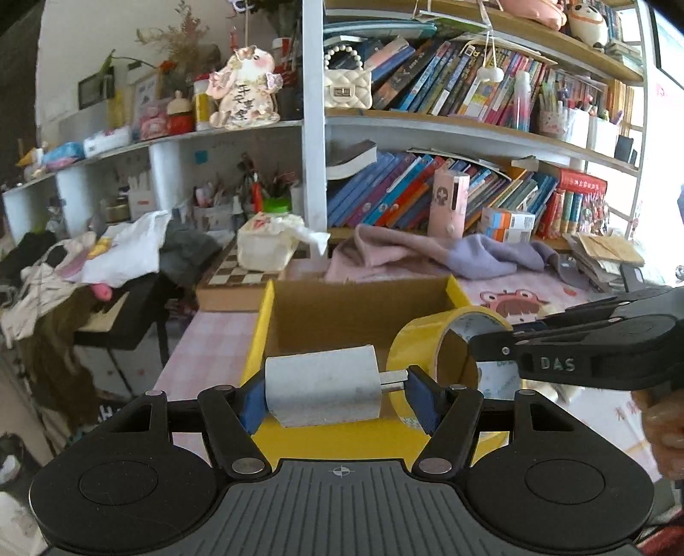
How much extra distance from the camera does the spot at pixel x=541, y=173 have compared with the spot at pixel x=372, y=371, in centimeters? A rough figure will do. Just the number. -> 61
which one is more distant the spot at pixel x=533, y=131 or the spot at pixel x=80, y=326 -> spot at pixel x=533, y=131
What's the camera's distance to the spot at pixel x=215, y=300, in centimeters? A rough figure will do. Just the number. -> 52
How far does the camera sit from the spot at pixel x=404, y=217, in centimeters? A rough figure will do. Just the number. -> 76
Depth reading at the spot at pixel x=387, y=150, in centimeters? A rough figure will do. Just the number. -> 83
Please estimate how far the spot at pixel x=215, y=300 lies from the spot at pixel x=387, y=150. Answer in centimeters. A rough figure will do. Just the number. -> 63
